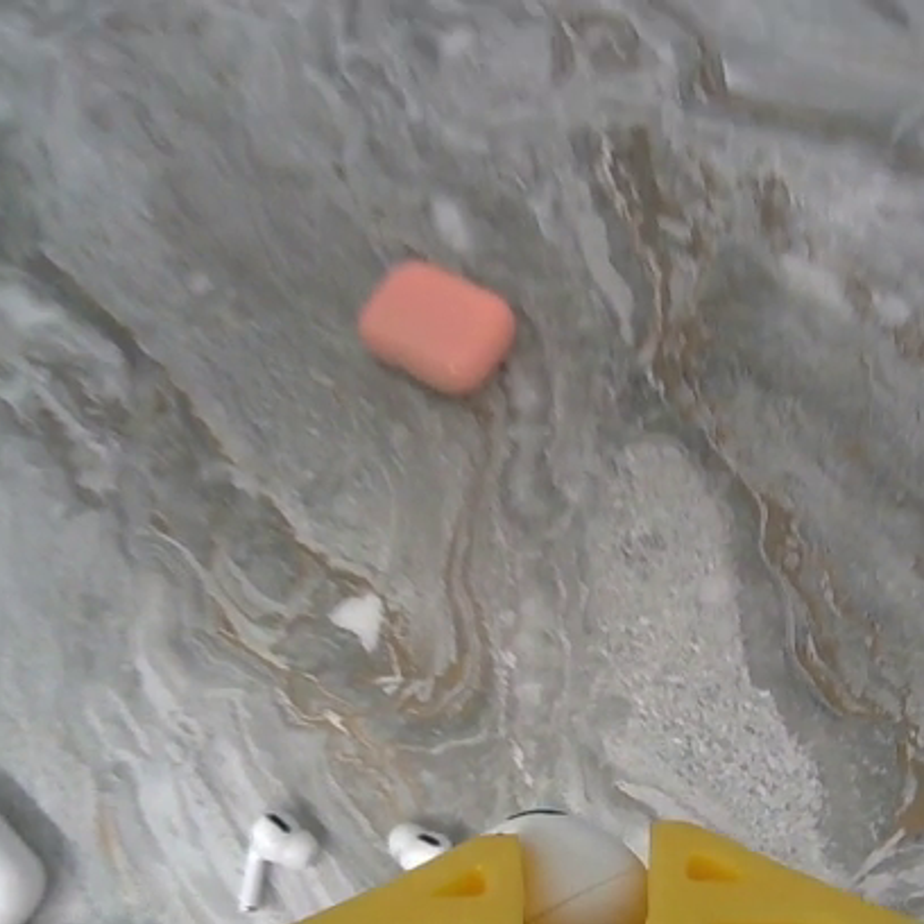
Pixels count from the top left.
Q1. How wide should I open the fingers to get around the coral case in cm? Answer in JSON.
A1. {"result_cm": 6.0}

Q2. Which of the white earbud and the coral case is the camera farther from? Answer in JSON.
A2. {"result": "coral case"}

Q3. Give an estimate of the distance between the white earbud at (587, 909) and the coral case at (438, 324). Use cm. Answer in JSON.
A3. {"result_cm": 28.6}

